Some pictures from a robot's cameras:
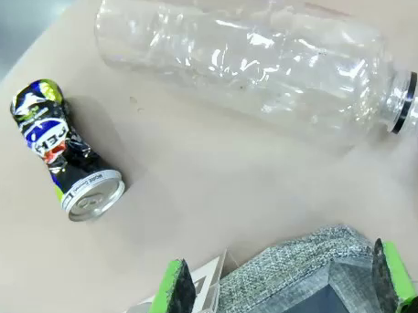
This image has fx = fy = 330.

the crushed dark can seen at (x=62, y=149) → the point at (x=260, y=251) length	17.4 cm
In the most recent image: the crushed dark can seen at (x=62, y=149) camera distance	24.9 cm
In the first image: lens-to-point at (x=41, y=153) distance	25.7 cm
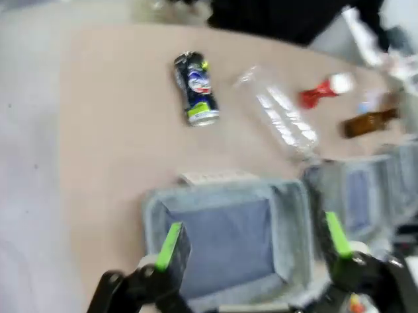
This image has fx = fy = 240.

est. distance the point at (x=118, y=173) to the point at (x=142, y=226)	9.7 cm
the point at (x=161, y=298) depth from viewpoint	8.1 cm
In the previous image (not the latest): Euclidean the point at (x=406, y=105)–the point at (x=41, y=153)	27.2 cm
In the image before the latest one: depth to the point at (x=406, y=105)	16.6 cm
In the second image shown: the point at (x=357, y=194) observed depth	57.2 cm
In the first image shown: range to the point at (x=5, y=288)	31.8 cm
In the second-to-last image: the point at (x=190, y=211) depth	25.9 cm
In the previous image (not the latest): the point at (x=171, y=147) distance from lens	27.1 cm
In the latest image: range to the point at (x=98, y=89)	38.7 cm
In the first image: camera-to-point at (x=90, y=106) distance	30.4 cm
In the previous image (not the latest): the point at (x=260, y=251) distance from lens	23.7 cm
